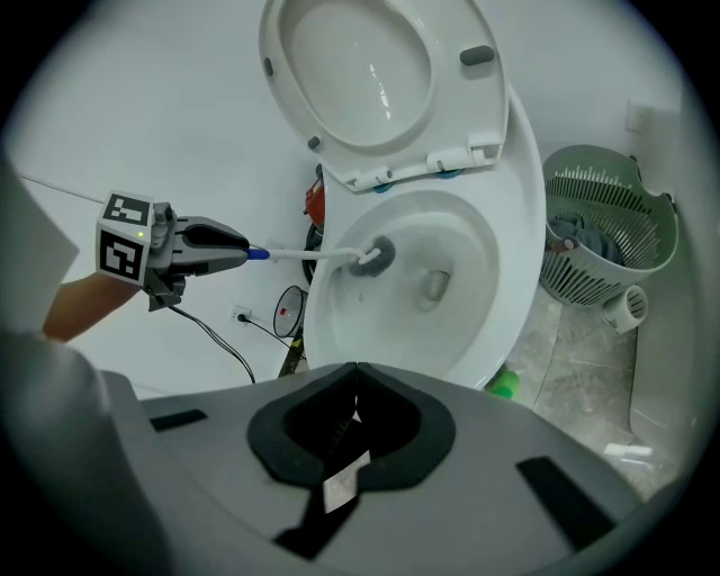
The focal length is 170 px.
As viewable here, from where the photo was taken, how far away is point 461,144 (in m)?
0.181

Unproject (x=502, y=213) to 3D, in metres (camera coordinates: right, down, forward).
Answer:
(0.179, -0.088, 0.168)

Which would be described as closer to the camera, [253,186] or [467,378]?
[467,378]

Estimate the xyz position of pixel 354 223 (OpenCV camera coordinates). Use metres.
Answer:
(-0.011, -0.133, 0.366)

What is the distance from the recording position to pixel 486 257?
0.744 ft

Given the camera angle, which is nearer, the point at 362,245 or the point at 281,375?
the point at 362,245

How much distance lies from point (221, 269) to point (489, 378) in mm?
337

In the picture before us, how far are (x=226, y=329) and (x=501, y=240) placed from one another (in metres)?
0.959

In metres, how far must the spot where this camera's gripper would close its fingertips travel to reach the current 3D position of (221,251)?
0.210

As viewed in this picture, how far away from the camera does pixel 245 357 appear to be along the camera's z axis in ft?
2.366

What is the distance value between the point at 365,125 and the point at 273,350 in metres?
0.976

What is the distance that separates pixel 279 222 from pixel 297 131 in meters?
0.538

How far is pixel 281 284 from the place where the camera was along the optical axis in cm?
80.2

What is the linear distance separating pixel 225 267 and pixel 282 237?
646 millimetres

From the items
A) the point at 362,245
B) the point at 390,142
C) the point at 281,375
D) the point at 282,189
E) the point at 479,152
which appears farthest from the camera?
the point at 281,375

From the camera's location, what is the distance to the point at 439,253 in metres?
0.374

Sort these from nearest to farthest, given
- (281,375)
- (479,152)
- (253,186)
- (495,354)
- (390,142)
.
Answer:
1. (495,354)
2. (479,152)
3. (390,142)
4. (253,186)
5. (281,375)

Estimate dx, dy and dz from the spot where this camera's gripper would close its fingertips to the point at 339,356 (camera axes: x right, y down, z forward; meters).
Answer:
(-0.033, 0.089, 0.207)

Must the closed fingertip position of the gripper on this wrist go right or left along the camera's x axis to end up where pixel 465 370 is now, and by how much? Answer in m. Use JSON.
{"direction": "right", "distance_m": 0.113}

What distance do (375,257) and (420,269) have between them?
171 mm

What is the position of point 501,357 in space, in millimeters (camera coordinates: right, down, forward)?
(135, 71, 127)

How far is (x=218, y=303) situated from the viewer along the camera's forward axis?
62.3cm

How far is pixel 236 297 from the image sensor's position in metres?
0.673

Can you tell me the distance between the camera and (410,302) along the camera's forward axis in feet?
1.389

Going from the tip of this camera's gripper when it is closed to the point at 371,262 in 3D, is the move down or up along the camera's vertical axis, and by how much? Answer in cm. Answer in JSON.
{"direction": "up", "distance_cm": 9.5}

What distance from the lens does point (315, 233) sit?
79.5cm
